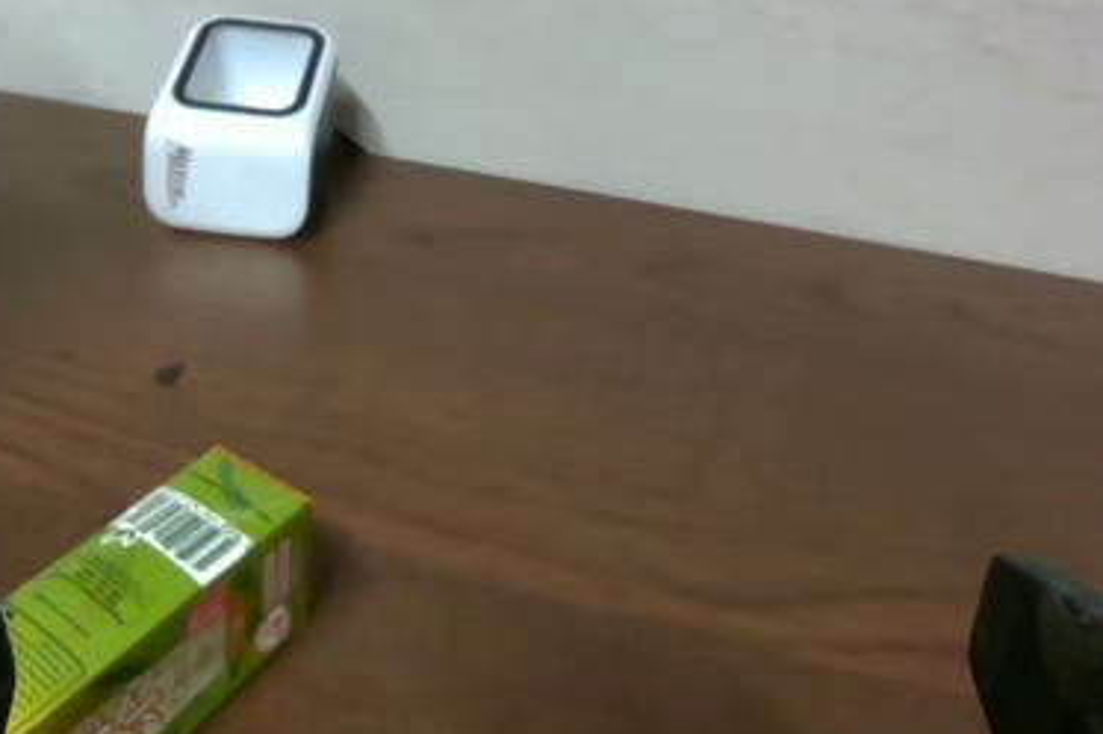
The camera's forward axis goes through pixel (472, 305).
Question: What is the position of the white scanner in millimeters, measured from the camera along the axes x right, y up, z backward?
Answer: (-118, 101, -487)

